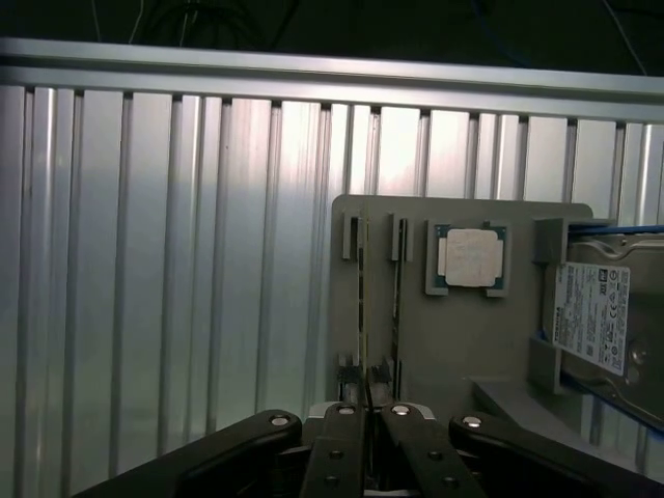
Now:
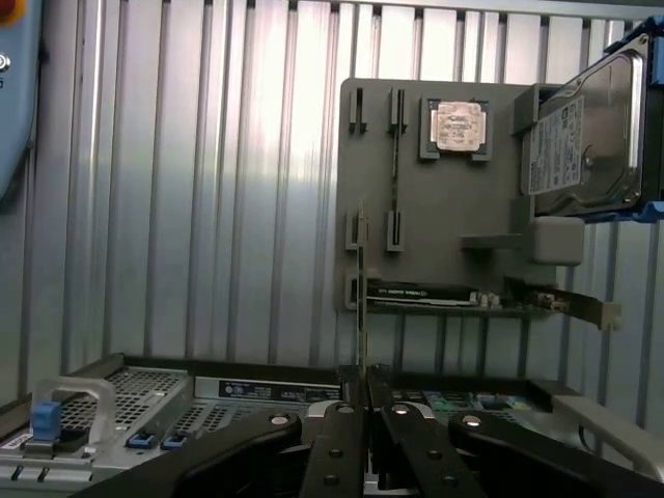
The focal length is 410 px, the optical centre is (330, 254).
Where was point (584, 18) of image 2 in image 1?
[618, 121]
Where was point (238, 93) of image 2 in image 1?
[211, 208]
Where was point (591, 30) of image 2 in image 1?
[626, 136]
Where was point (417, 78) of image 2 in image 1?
[423, 189]
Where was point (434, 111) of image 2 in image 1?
[442, 239]
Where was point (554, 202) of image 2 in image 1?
[587, 375]
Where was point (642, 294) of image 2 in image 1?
out of view
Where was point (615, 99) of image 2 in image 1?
out of view
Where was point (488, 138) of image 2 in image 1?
[505, 270]
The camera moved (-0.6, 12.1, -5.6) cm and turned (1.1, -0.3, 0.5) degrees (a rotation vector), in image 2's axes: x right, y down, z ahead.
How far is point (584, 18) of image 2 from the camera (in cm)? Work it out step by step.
Same point in image 1: (618, 121)
Lens distortion: small
Corrected for the turn = (618, 121) rotated by (-1.1, 0.3, -0.5) degrees = (618, 127)
Parallax in y = 127 - 18 = 109 px
Pixels from centre = 127 - 254 = -127 px
Depth = (focal length × move down - pixels from centre × move ahead) / parallax = (410 × 12.1 - (-127) × (-5.6)) / 109 = (4961 - 711.2) / 109 = 4249.8 / 109 = 39.0 cm
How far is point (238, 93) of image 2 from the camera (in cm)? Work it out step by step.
Same point in image 1: (211, 208)
Lens distortion: small
Corrected for the turn = (211, 208) rotated by (-1.1, 0.3, -0.5) degrees = (213, 217)
Parallax in y = 217 - 93 = 124 px
Pixels from centre = 217 - 254 = -37 px
Depth = (focal length × move down - pixels from centre × move ahead) / parallax = (410 × 12.1 - (-37) × (-5.6)) / 124 = (4961 - 207.2) / 124 = 4753.8 / 124 = 38.3 cm
